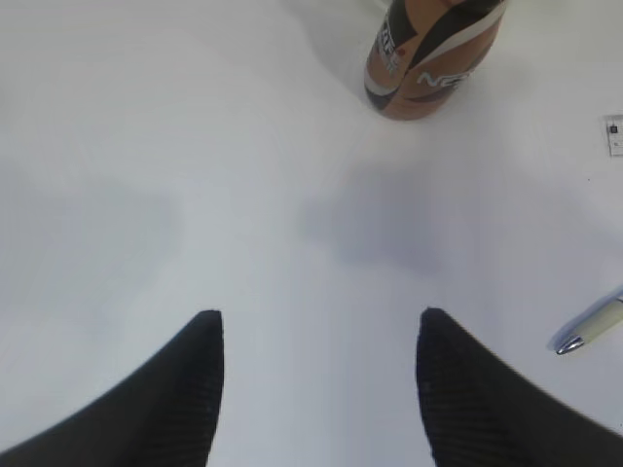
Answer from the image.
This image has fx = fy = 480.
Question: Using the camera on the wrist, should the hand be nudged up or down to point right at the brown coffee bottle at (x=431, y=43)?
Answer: up

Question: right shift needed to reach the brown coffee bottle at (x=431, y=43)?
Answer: yes

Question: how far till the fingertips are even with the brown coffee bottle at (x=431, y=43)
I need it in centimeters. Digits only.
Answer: 15.2

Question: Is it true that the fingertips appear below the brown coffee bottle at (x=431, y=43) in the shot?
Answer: yes

